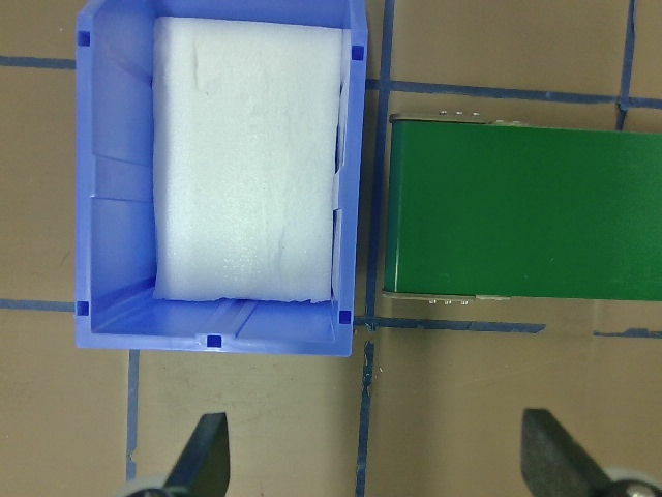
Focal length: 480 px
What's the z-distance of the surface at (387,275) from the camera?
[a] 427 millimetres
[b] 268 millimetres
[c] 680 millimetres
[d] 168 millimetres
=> [a]
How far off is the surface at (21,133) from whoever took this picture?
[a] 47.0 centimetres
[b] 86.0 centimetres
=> [a]
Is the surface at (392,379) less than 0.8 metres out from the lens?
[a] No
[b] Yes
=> [b]
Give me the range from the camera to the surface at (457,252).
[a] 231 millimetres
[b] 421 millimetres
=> [b]
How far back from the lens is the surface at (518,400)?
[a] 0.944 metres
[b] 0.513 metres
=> [b]
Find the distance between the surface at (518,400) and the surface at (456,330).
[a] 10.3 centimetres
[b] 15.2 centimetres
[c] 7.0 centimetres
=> [a]
